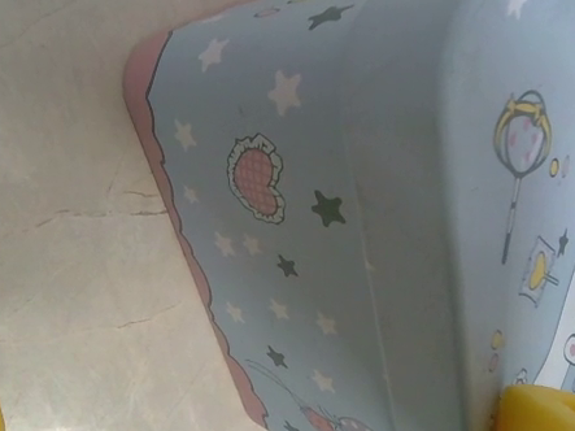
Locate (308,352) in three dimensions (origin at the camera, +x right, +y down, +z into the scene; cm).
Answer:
(0.4, 2.9, 10.9)

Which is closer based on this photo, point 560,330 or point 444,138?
point 444,138

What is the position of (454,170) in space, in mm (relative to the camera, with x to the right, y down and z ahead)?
(20, -5, 64)

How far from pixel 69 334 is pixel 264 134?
6.5 cm

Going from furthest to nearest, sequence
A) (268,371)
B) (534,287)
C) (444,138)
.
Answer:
(268,371), (534,287), (444,138)

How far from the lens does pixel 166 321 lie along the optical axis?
0.424ft

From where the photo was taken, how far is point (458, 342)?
0.253 feet

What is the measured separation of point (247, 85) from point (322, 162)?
18mm

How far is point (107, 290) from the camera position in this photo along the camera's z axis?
0.11 m

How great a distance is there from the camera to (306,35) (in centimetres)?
7.5

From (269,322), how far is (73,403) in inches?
1.94

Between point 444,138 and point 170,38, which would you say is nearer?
point 444,138

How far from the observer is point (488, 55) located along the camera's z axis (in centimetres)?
6.4

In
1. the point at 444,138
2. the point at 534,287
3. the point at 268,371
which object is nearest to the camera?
the point at 444,138

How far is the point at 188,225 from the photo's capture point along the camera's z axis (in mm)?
118

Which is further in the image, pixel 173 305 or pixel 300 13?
pixel 173 305

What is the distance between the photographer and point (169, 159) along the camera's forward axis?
10.8cm

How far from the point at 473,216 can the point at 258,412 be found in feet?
0.34

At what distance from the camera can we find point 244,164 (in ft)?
0.29

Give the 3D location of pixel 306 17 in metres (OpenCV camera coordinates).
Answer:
(0.003, -0.030, 0.078)

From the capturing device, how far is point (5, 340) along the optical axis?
9.9 centimetres
